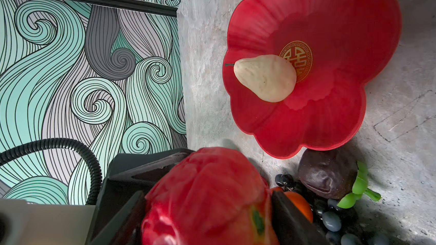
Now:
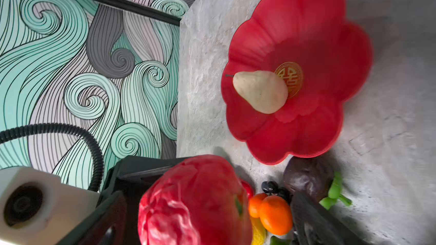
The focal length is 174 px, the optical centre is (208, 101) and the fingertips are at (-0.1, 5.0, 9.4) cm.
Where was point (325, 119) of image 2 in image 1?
[342, 103]
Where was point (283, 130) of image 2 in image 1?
[294, 119]
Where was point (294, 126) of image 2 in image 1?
[307, 114]
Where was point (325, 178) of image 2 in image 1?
[347, 172]
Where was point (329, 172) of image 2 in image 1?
[352, 164]
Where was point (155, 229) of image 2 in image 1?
out of view
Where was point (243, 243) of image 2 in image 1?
out of view
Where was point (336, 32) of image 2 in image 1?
out of view
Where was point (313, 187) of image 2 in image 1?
[333, 183]
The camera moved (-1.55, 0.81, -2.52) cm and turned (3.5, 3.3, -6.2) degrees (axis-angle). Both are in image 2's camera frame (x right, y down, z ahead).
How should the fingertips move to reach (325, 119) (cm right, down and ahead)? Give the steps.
Same point in image 1: (342, 103)
Lens distortion: small
Corrected for the turn = (342, 103) rotated by (-3.5, -3.3, 6.2) degrees = (326, 127)
Shift in y = 127 - 119 = 8 px, too small to triangulate
Estimated depth ≈ 22.4 cm
Right of the camera ≈ 15.0 cm
Down from the camera ≈ 2.1 cm
From the fingertips = (right, down, depth) - fingertips = (15.0, 2.1, 22.4) - (-0.1, 5.0, 9.4) = (15.1, -2.9, 13.0) cm
Would the fingertips close on that exact spot? no
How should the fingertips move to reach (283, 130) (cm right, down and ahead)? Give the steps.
Same point in image 1: (294, 119)
Lens distortion: small
Corrected for the turn = (294, 119) rotated by (-3.5, -3.3, 6.2) degrees = (280, 138)
Shift in y = 138 - 130 = 8 px, too small to triangulate
Estimated depth ≈ 28.7 cm
Right of the camera ≈ 12.4 cm
Down from the camera ≈ 4.4 cm
From the fingertips = (right, down, depth) - fingertips = (12.4, 4.4, 28.7) - (-0.1, 5.0, 9.4) = (12.5, -0.6, 19.3) cm
Would the fingertips close on that exact spot? no
